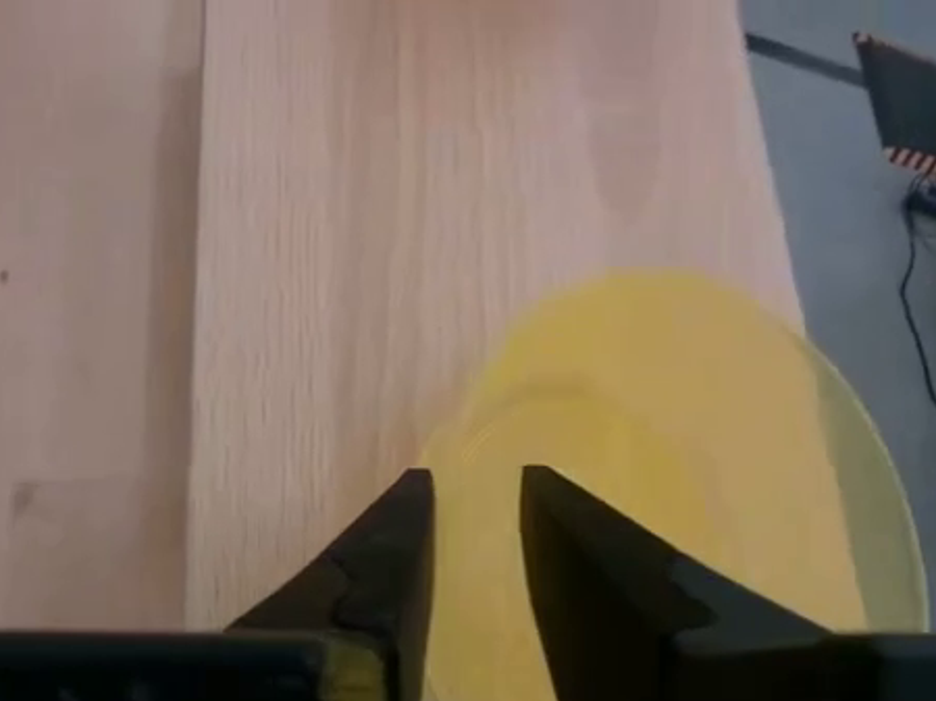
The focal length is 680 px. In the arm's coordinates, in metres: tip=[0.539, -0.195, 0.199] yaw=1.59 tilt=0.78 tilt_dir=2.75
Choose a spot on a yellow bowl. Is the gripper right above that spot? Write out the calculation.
Yellow bowl: at (679, 489)
Spot straight below the gripper: (264, 564)
Gap right in the picture ≈ 0.076 m
Gap up in the picture ≈ 0.011 m
Picture right, in the arm's axes = (cos(yaw), sin(yaw)) = (cos(1.59), sin(1.59)) = (-0.019, 1.000)
Picture up, in the arm's axes = (-sin(yaw), cos(yaw)) = (-1.000, -0.019)
Move = gap right × picture right + gap up × picture up = 0.076 × (-0.019, 1.000) + 0.011 × (-1.000, -0.019) = (-0.012, 0.076) m
New position = tip + move = (0.539, -0.195) + (-0.012, 0.076) = (0.527, -0.119) m
Length of the move = √((-0.012)² + 0.076²) = 0.077 m
Lined up (within 0.02 m)? 0.077 ≥ 0.02, so no
